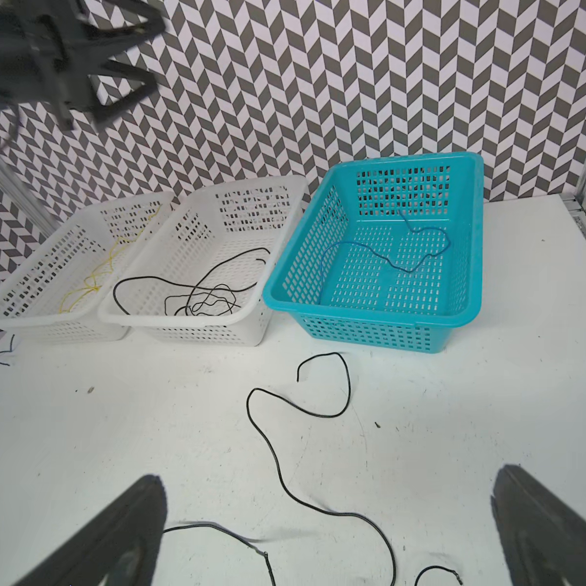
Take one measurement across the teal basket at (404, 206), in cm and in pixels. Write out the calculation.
Actual span: about 25.7 cm
Edges: (285, 250), (481, 253)
Apparent span = sqrt((481 - 285)^2 + (253 - 250)^2) = 196 px
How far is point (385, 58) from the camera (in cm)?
47.6
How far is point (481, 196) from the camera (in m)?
0.45
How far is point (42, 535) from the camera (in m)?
0.42
